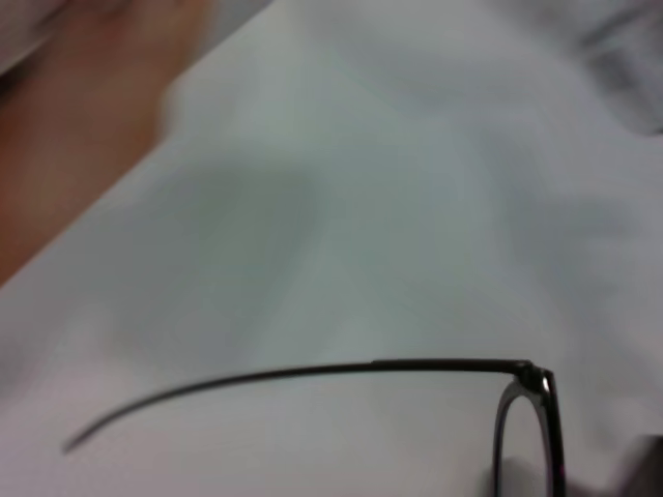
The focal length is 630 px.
**what depth is point (x=565, y=441) at
Use a full sentence.**
The range from the camera to point (x=565, y=441) is 33.9 cm.

**Estimate the real-world distance between point (x=443, y=27) and point (x=7, y=448). Tell me briefly.**
Straight-line distance, point (x=443, y=27) to point (x=7, y=448): 52.0 cm.

**Looking at this photo, what's the depth of point (x=443, y=27)? Use a full sentence.**
Seen from the camera, point (x=443, y=27) lies at a depth of 60.1 cm.

**depth of point (x=7, y=448)
Use a full sentence.**
Judging by eye, point (x=7, y=448) is 22.1 cm from the camera.

